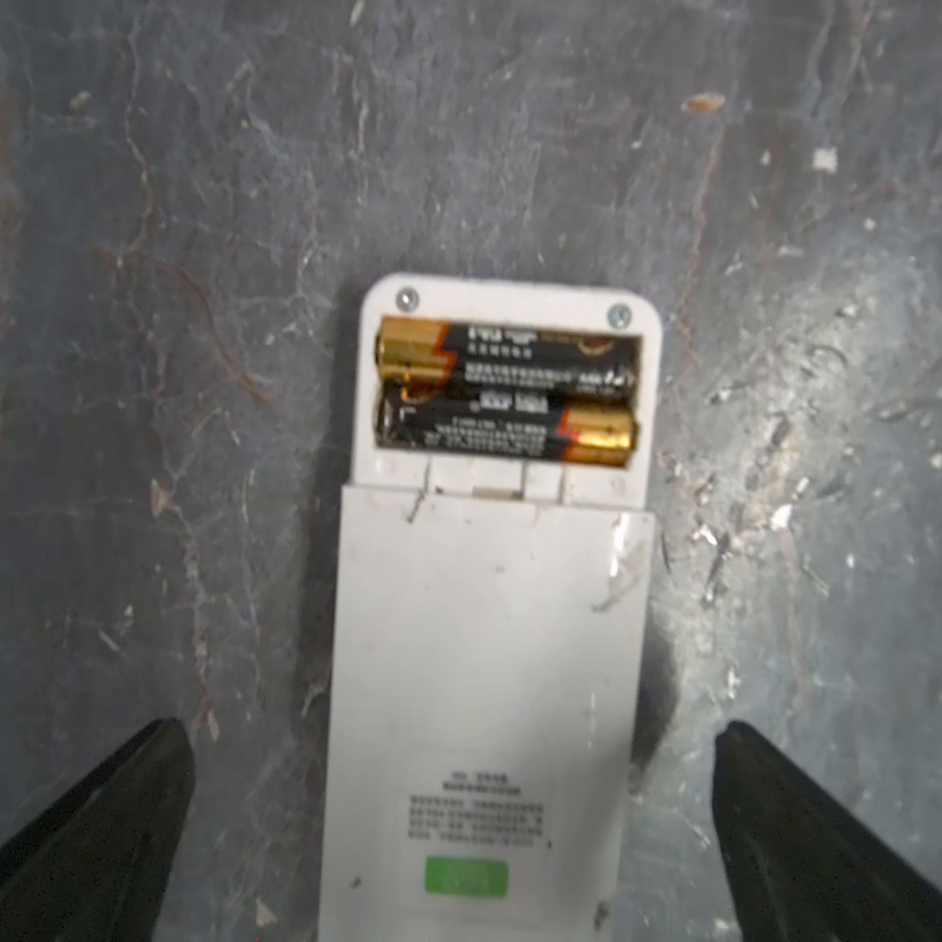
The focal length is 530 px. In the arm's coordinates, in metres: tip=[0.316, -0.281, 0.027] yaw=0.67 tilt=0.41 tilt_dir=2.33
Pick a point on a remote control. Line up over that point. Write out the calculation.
Remote control: at (489, 652)
Where the gripper would land: (441, 758)
Error right in the image ≈ 0.008 m
Error up in the image ≈ 0.018 m
Image right, in the arm's axes = (cos(yaw), sin(yaw)) = (cos(0.67), sin(0.67)) = (0.784, 0.621)
Image up, in the arm's axes = (-sin(yaw), cos(yaw)) = (-0.621, 0.784)
Move = error right * image right + error up * image up = 0.008 * (0.784, 0.621) + 0.018 * (-0.621, 0.784) = (-0.005, 0.019) m
New position = tip + move = (0.316, -0.281) + (-0.005, 0.019) = (0.311, -0.262) m
Length of the move = sqrt((-0.005)^2 + 0.019^2) = 0.01965 m
Lined up before the move (within 0.02 m)? 0.01965 < 0.02, so yes
